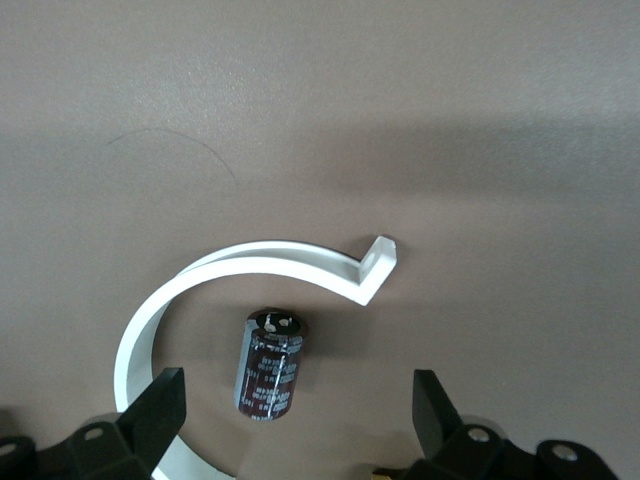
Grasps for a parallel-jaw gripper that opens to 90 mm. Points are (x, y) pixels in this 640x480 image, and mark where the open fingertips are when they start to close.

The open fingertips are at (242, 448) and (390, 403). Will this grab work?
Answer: No

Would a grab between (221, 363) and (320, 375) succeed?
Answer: Yes

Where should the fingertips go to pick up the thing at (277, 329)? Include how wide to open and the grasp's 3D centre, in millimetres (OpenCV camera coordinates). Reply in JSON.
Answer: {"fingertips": [[224, 344], [323, 366]], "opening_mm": 52, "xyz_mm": [-25, 57, 198]}

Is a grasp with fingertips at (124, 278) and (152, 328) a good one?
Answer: No

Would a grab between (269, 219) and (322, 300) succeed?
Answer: Yes

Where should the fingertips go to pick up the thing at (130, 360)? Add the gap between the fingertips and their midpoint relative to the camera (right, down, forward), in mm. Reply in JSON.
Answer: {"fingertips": [[200, 233], [233, 289]], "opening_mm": 32, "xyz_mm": [-51, 9, 187]}

